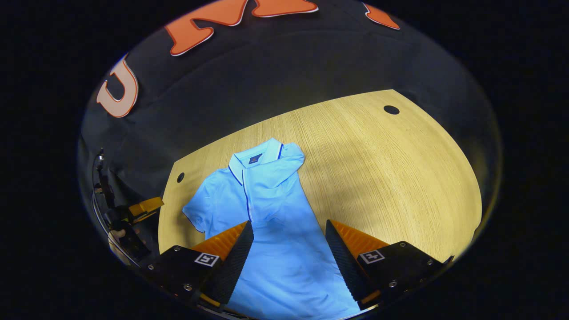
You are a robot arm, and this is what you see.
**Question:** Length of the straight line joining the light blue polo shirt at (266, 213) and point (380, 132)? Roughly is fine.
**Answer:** 36 cm.

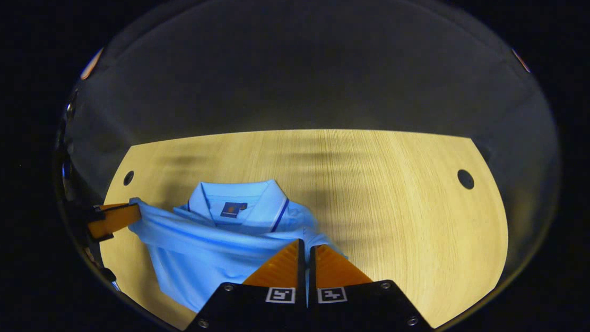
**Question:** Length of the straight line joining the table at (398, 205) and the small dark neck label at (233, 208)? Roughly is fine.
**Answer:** 25 cm.

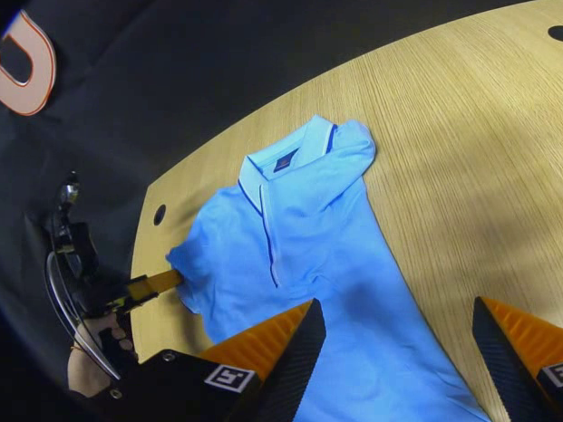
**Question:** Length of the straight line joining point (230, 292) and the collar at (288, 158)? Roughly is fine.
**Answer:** 22 cm.

